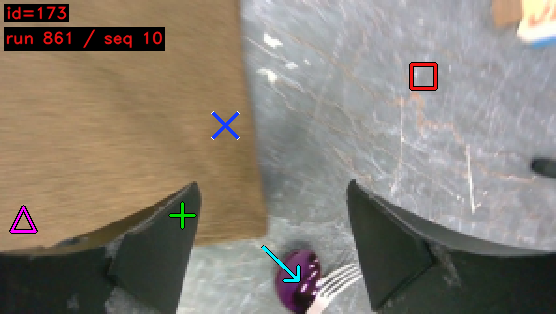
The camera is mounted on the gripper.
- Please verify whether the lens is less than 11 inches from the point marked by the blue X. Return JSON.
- {"result": true}
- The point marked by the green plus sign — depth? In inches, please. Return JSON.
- {"result_in": 4.7}
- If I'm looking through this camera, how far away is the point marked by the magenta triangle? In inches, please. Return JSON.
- {"result_in": 6.7}
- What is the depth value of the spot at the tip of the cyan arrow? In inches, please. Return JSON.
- {"result_in": 8.6}
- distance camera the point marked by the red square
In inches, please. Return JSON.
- {"result_in": 9.6}
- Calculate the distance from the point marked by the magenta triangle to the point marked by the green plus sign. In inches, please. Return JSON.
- {"result_in": 4.9}
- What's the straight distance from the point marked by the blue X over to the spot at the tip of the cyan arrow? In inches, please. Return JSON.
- {"result_in": 5.2}
